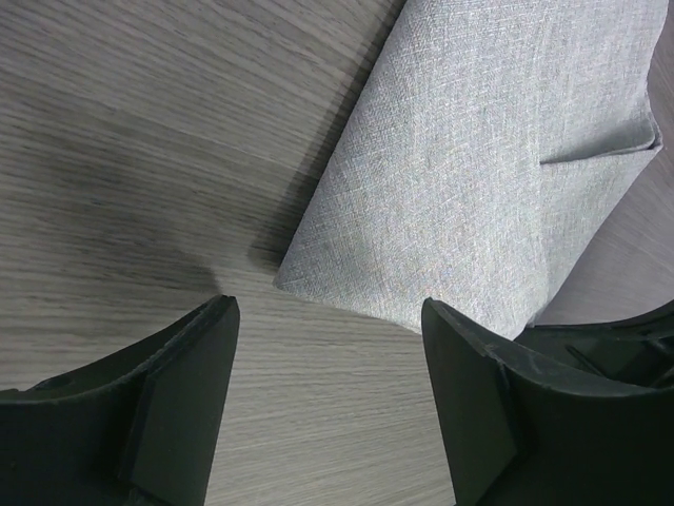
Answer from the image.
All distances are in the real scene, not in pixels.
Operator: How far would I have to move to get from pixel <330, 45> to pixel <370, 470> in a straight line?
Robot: about 24.5cm
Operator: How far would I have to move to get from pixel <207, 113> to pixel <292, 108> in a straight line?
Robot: about 3.0cm
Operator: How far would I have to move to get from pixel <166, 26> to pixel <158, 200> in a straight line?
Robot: about 5.0cm
